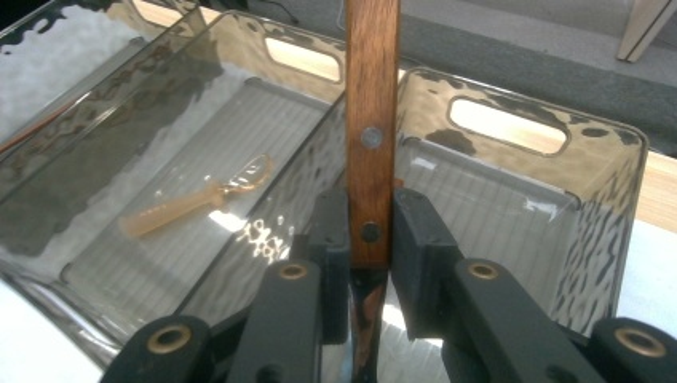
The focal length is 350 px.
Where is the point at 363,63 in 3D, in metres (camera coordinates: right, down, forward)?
(0.006, -0.030, 0.080)

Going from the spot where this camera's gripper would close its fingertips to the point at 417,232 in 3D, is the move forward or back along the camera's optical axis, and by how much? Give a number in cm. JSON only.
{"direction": "back", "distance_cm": 4.0}

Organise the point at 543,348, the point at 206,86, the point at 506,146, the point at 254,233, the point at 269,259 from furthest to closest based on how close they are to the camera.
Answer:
the point at 206,86 > the point at 506,146 > the point at 269,259 > the point at 254,233 > the point at 543,348

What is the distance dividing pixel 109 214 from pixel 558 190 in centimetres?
36.9

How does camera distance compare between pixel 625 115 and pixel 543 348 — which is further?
pixel 625 115

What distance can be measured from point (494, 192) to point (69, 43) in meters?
0.46

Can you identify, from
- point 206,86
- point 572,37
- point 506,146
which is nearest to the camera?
point 506,146

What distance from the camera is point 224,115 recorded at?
350 mm

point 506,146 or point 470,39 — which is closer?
point 506,146

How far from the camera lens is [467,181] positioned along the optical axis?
0.945ft

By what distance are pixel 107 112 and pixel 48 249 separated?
0.380ft

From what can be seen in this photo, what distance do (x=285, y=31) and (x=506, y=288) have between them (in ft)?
0.96

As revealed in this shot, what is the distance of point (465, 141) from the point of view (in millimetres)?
288

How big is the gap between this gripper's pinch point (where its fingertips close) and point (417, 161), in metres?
0.20

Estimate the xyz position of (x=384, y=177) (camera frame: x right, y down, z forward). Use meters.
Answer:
(0.011, -0.003, 0.082)

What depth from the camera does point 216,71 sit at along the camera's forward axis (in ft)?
1.12

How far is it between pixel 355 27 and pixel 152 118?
0.27m

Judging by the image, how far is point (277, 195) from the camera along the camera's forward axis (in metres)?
0.22

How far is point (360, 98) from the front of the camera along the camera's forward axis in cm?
8.1

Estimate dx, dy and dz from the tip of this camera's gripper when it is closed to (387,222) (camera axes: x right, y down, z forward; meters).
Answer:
(0.003, 0.001, -0.028)

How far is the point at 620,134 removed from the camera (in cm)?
21.5

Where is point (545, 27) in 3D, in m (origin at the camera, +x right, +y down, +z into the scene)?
(0.900, -0.711, 1.495)

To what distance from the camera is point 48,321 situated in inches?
9.84

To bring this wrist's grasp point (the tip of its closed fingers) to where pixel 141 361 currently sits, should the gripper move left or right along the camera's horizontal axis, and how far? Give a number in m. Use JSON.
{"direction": "left", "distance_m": 0.037}

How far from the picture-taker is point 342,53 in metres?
0.28

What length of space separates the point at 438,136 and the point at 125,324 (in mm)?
285
